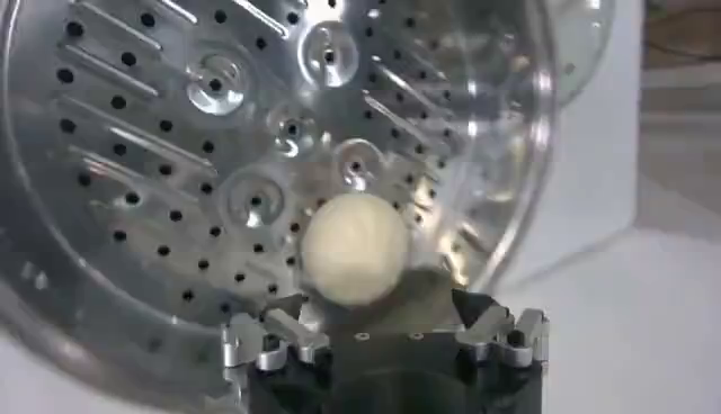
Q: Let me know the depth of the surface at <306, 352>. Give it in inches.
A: about 5.1 inches
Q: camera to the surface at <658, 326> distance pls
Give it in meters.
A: about 0.429 meters
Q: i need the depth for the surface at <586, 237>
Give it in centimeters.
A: about 56.0 centimeters
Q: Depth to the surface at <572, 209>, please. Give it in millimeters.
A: about 538 millimeters
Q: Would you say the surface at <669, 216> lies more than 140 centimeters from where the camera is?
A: no
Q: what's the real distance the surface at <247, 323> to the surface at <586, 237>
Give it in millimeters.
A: about 569 millimeters
